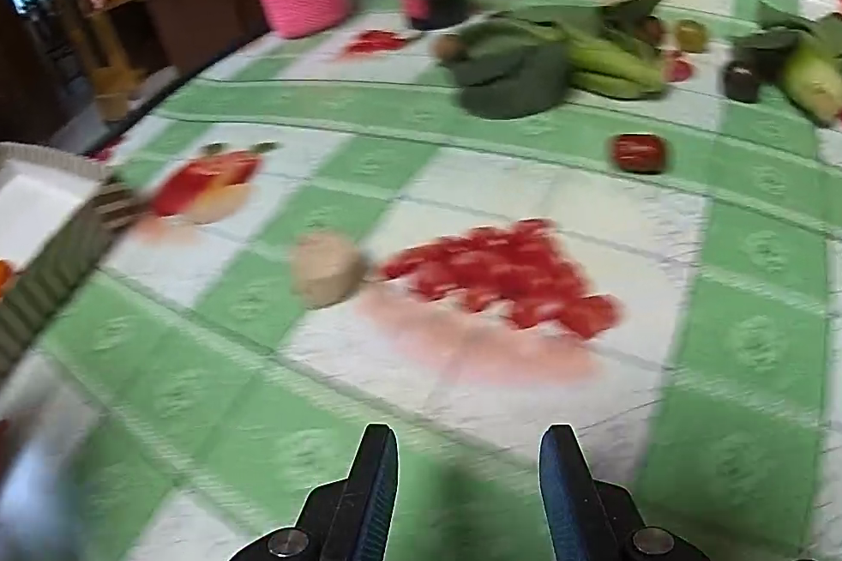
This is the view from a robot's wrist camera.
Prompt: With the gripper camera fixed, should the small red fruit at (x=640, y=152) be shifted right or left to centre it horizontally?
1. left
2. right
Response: 1.

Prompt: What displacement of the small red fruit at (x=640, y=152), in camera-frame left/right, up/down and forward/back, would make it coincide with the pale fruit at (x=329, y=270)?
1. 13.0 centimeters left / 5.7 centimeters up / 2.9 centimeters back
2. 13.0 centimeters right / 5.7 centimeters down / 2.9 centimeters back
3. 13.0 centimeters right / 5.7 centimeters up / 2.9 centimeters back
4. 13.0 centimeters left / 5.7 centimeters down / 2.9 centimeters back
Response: 4.

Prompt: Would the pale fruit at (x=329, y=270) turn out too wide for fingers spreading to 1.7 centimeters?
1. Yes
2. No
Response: 1.

